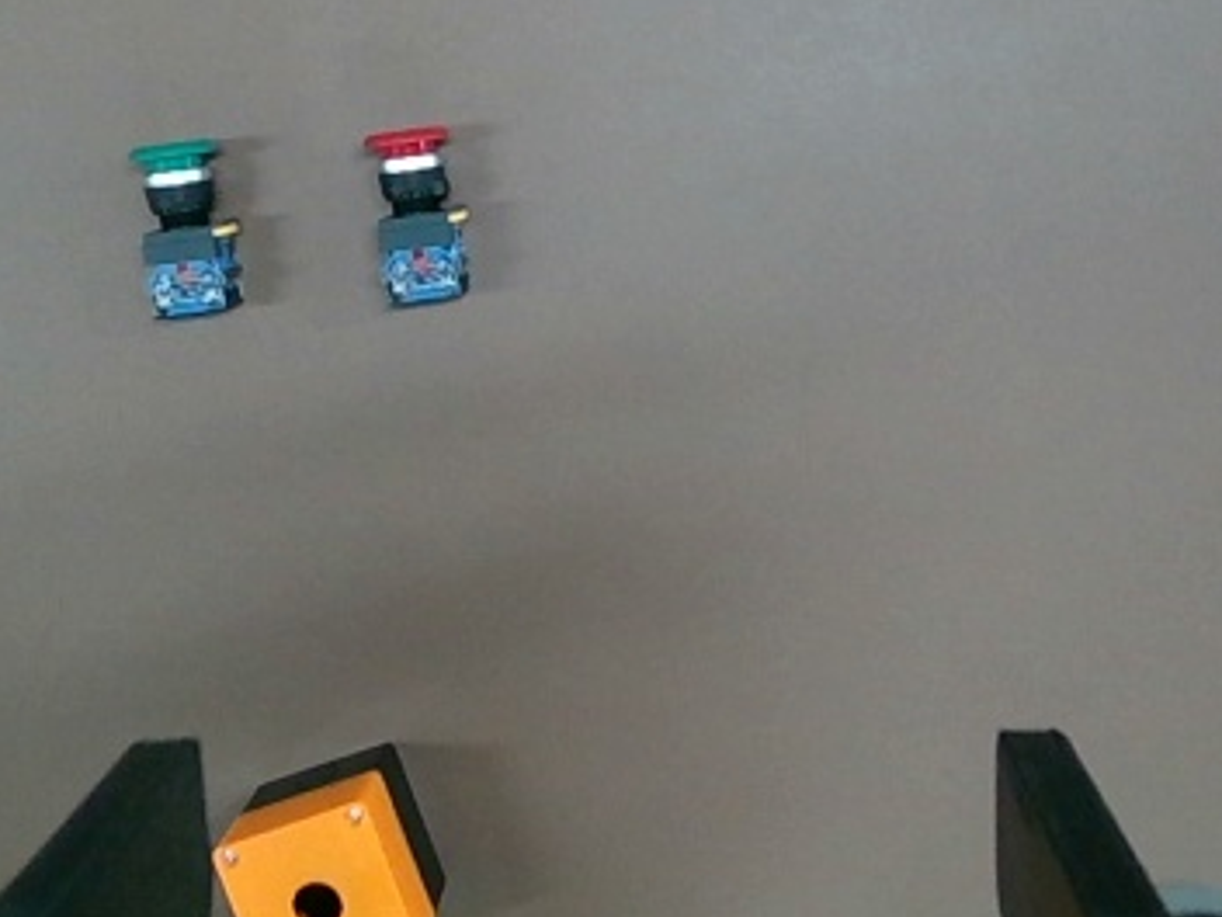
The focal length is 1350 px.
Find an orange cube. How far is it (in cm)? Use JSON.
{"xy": [321, 877], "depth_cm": 58.3}
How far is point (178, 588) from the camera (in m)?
0.638
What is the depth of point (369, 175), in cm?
62.4
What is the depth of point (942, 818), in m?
0.649
